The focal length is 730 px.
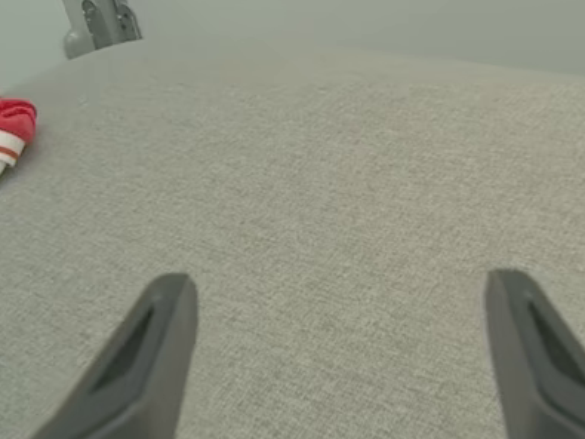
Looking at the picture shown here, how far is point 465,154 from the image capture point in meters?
0.35

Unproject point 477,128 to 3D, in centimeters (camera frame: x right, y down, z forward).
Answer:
(9.6, -4.7, 37.9)

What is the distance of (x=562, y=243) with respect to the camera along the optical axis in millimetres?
286

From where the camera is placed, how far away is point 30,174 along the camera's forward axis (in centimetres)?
42.0

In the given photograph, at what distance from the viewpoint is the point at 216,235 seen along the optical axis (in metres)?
0.33

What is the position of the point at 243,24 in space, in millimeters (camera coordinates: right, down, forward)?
(-66, -268, 1018)

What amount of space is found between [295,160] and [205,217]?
5.9 centimetres

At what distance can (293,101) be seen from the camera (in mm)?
440

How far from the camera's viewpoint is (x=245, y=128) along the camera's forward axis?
1.376ft

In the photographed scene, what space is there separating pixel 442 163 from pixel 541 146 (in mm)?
50

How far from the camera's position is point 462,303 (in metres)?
0.27

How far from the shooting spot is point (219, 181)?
37.2cm

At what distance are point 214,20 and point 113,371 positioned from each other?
1006 mm

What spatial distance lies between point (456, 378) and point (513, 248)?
0.235 ft

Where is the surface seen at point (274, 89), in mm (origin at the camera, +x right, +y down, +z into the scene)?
(-11, -81, 463)

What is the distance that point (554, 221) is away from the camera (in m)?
0.30
